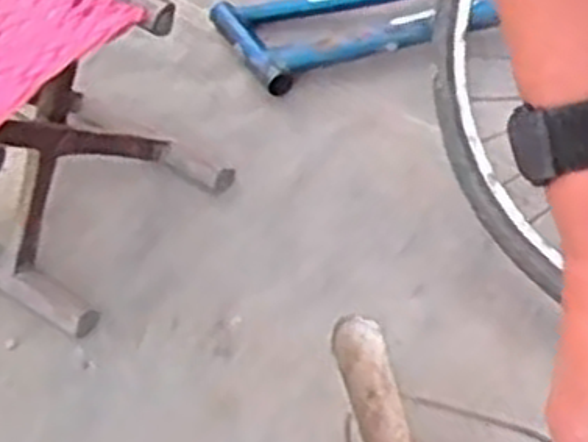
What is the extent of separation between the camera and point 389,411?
3.413 ft

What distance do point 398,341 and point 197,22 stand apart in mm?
553

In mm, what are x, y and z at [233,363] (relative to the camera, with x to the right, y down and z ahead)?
(-59, 146, 1165)

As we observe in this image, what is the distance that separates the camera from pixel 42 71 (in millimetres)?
1082

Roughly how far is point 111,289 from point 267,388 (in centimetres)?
21.3

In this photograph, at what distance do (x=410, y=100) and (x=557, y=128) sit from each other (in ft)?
3.437

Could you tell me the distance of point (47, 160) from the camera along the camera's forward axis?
1.214 meters

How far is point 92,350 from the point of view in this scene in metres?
1.188

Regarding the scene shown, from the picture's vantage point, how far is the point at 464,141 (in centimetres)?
113.0

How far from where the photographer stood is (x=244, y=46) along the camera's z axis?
4.585 ft

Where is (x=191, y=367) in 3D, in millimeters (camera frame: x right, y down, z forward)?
(-101, 150, 1170)

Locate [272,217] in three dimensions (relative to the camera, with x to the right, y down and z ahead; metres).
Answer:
(-0.022, -0.003, 1.319)

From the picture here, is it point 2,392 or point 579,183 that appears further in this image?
point 2,392

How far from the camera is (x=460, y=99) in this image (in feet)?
3.752

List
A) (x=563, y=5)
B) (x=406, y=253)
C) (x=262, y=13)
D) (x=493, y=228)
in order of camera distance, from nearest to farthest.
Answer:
(x=563, y=5) → (x=493, y=228) → (x=406, y=253) → (x=262, y=13)

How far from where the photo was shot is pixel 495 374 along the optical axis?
3.734ft

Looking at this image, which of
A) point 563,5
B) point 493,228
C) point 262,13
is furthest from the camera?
point 262,13

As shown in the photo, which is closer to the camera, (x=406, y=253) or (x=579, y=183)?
(x=579, y=183)

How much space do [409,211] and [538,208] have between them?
20.9 centimetres

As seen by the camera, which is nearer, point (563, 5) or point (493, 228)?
point (563, 5)

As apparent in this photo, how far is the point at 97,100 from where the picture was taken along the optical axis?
4.526 ft

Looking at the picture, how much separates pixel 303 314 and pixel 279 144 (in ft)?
0.918

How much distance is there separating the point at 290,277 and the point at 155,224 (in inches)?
7.08
